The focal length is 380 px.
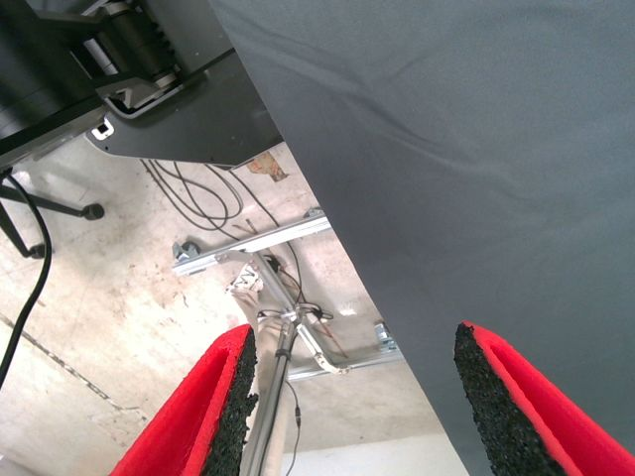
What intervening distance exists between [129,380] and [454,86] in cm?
249.1

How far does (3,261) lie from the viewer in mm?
1759

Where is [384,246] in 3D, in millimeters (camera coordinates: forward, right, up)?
(303, 51, -2)

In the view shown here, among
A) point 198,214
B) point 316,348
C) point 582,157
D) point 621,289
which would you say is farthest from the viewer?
point 316,348

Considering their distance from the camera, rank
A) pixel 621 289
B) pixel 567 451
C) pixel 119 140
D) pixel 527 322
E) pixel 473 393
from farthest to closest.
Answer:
pixel 119 140 → pixel 527 322 → pixel 621 289 → pixel 473 393 → pixel 567 451

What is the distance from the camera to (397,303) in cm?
33.6

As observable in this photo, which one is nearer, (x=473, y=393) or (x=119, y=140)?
(x=473, y=393)

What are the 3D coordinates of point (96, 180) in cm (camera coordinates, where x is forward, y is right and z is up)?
(142.5, -83.8, 23.8)

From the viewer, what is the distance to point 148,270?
65.47 inches

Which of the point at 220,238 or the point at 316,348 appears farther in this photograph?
the point at 316,348

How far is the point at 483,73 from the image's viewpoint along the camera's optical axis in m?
0.224

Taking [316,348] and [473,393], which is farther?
[316,348]

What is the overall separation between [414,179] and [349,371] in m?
1.587

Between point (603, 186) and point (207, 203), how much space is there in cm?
131.3

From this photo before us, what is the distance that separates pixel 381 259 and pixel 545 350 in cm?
17.7

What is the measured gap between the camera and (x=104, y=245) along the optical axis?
5.298ft

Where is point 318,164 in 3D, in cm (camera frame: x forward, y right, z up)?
(27.1, -0.1, 5.7)

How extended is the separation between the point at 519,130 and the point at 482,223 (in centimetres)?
7.0

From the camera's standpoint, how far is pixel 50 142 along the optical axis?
40.8 centimetres

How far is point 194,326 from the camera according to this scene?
1.839m

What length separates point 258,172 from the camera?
1.311 metres

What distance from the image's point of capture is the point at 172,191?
140.6 centimetres

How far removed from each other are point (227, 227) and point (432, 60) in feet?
4.291
